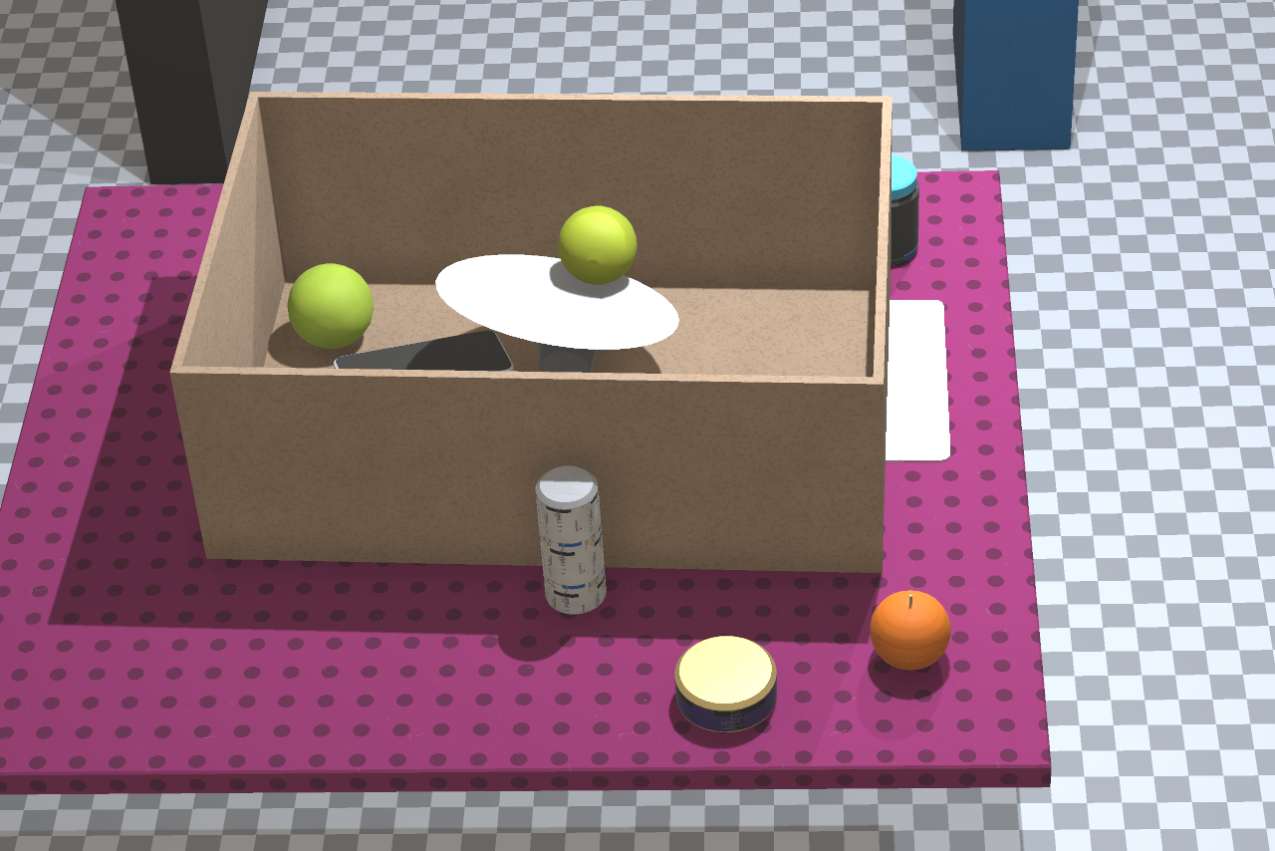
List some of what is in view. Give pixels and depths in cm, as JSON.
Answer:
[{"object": "can", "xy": [725, 684], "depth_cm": 258.1}]

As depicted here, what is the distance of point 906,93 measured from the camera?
14.172 ft

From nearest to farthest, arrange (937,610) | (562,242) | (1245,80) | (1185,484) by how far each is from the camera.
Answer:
(937,610), (562,242), (1185,484), (1245,80)

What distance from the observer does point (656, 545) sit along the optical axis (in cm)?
271.6

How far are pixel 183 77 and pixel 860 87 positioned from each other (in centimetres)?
93.6

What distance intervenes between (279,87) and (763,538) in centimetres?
189.8

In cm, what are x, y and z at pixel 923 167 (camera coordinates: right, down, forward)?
(38.6, -34.7, 419.3)

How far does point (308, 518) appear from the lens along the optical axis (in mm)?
2728

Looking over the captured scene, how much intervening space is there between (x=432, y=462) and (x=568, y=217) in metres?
0.401

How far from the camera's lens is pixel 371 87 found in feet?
14.406

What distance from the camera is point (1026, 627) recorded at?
2.661 meters

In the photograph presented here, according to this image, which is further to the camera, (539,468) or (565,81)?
(565,81)

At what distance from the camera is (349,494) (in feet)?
8.872

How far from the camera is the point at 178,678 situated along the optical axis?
8.741 ft

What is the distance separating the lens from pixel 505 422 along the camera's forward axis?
263.2cm

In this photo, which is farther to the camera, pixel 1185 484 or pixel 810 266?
pixel 1185 484

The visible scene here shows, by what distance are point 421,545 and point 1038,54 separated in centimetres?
165.0

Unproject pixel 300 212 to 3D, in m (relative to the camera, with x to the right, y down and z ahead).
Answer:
(-0.325, -0.205, 3.001)
